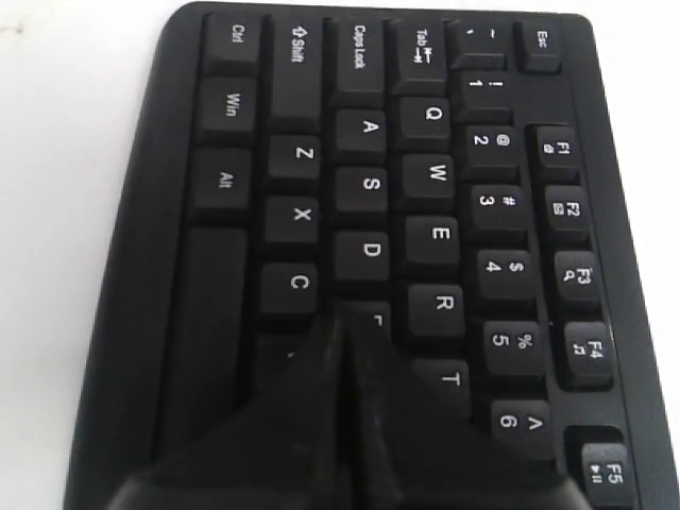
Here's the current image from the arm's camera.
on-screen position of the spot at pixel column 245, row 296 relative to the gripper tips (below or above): Above
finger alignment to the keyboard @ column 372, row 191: Right: 0.8cm / up: 3.4cm
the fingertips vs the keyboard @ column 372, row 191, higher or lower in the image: Lower
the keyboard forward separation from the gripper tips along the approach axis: 4.0cm
